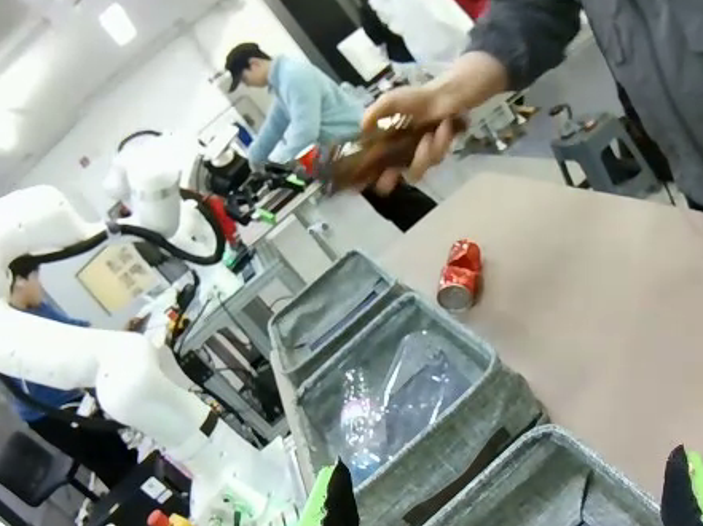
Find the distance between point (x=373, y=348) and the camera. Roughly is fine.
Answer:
75 cm or so.
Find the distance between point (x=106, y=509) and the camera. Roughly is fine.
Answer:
222 cm or so.
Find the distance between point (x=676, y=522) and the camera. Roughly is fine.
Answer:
10 cm or so.
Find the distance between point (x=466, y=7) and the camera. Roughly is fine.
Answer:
386 cm or so.
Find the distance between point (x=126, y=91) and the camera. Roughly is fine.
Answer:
554 cm or so.
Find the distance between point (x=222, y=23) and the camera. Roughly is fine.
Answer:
562 cm or so.
